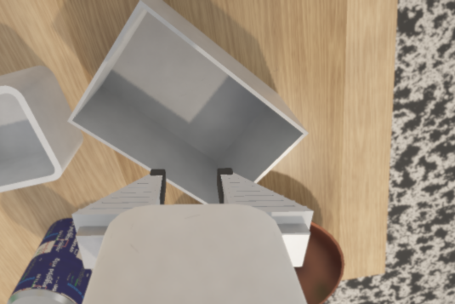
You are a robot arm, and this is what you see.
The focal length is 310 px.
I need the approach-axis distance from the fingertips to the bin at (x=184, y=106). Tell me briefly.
0.156 metres forward.
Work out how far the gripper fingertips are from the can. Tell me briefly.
Estimated at 0.231 metres.
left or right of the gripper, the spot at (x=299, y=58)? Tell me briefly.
Hmm, right.
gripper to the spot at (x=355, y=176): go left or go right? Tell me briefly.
Right, no doubt.
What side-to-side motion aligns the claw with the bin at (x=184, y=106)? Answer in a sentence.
It comes to 0.005 metres to the left.
